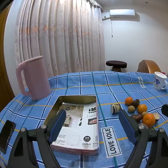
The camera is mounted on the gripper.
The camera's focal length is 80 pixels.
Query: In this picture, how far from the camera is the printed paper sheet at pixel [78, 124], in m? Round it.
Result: 0.23 meters.
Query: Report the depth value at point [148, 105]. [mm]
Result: 250 millimeters.
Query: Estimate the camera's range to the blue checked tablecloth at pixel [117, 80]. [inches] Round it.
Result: 18 inches.
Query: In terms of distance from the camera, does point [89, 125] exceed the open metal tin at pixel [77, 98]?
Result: No.
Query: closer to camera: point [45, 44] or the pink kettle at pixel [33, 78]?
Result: The pink kettle at pixel [33, 78].
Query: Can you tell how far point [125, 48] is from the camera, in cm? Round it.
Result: 217 centimeters.
